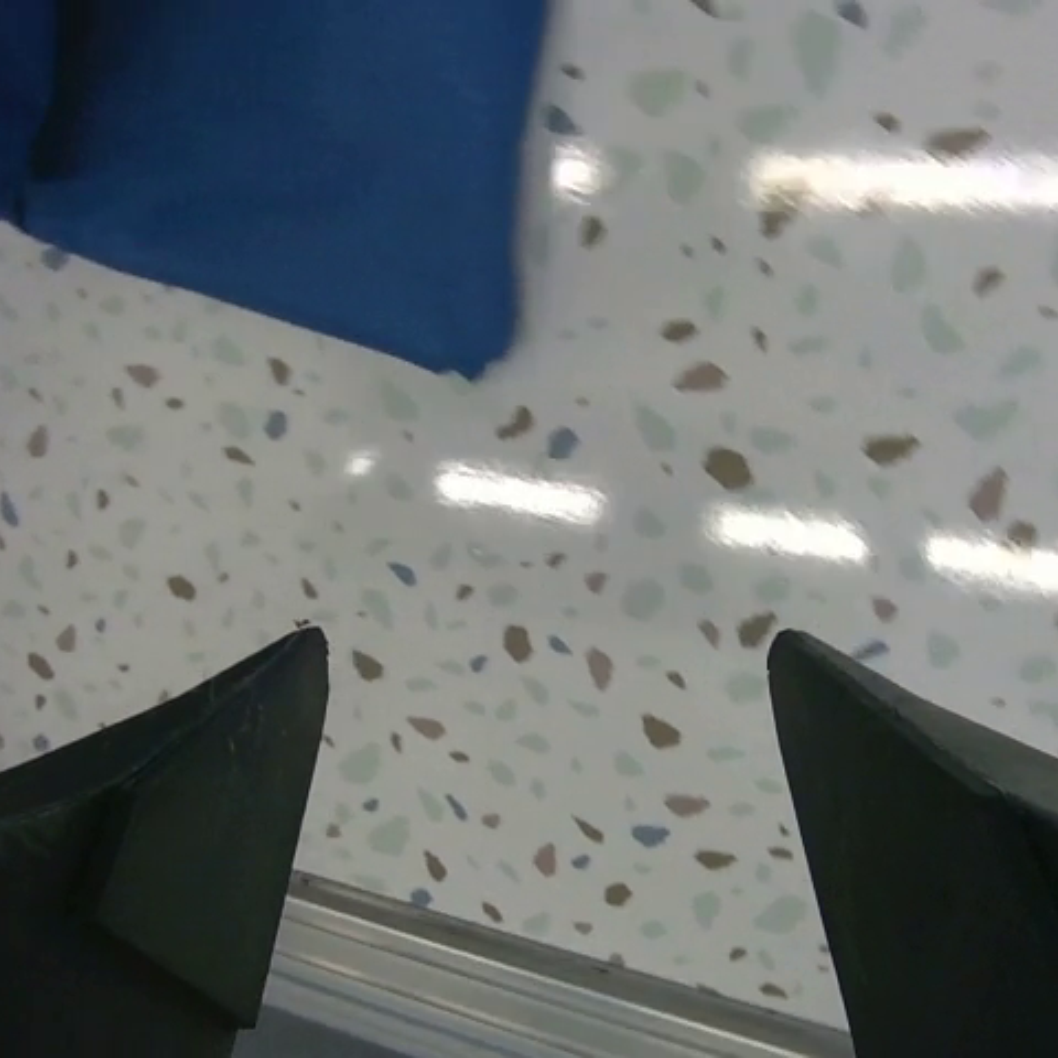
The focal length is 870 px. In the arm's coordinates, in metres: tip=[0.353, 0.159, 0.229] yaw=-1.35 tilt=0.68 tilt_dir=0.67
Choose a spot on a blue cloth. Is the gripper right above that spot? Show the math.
Blue cloth: pixel (305, 164)
Where the gripper would land: (733, 449)
Gap right in the picture ≈ -0.159 m
Gap up in the picture ≈ 0.108 m
Picture right, in the arm's axes = (cos(yaw), sin(yaw)) = (cos(-1.35), sin(-1.35)) = (0.219, -0.976)
Picture up, in the arm's axes = (-sin(yaw), cos(yaw)) = (0.976, 0.219)
Move = gap right * picture right + gap up * picture up = -0.159 * (0.219, -0.976) + 0.108 * (0.976, 0.219) = (0.071, 0.179) m
New position = tip + move = (0.353, 0.159) + (0.071, 0.179) = (0.424, 0.338) m
Length of the move = sqrt(0.071^2 + 0.179^2) = 0.193 m
Lined up (within 0.02 m)? 0.193 >= 0.02, so no
